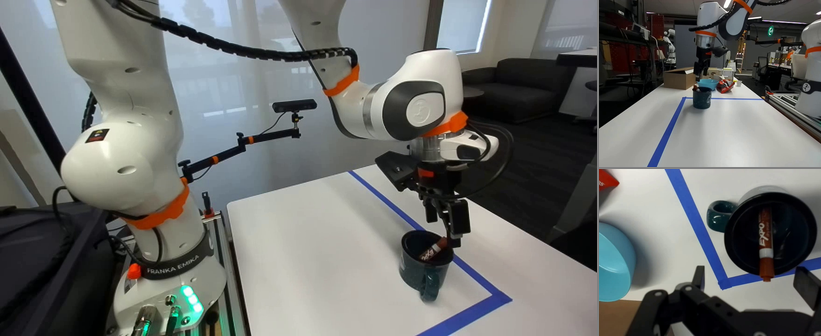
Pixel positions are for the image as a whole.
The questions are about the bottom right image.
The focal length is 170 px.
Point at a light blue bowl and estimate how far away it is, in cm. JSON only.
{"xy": [609, 261], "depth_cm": 38.3}
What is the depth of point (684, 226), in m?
0.310
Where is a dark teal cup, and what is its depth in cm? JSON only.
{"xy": [717, 219], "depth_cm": 21.1}
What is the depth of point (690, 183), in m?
0.271
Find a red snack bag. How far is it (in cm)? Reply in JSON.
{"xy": [602, 181], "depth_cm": 27.4}
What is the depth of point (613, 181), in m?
0.285
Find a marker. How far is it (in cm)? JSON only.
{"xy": [766, 236], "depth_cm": 21.6}
